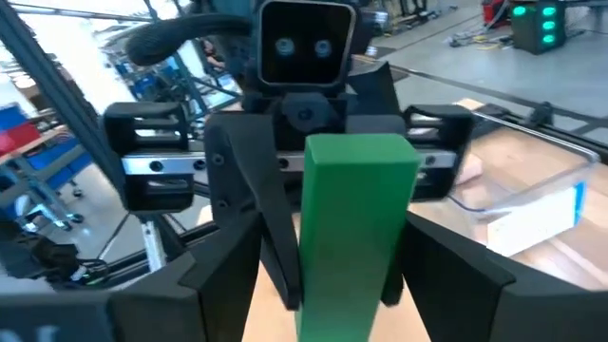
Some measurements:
How far is the green block at pixel <359, 165> from the end of the gripper fingers? Answer: 3.8 cm
